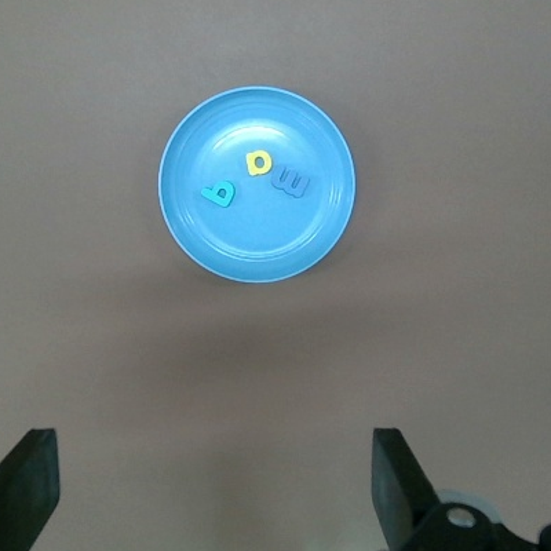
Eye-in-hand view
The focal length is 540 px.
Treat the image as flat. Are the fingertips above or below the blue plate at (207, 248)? Below.
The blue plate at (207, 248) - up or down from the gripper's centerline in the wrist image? Up.
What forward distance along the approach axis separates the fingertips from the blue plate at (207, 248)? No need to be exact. 0.40 m.
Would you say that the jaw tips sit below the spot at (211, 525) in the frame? No.
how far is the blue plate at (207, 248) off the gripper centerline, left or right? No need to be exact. 0.04 m to the left.
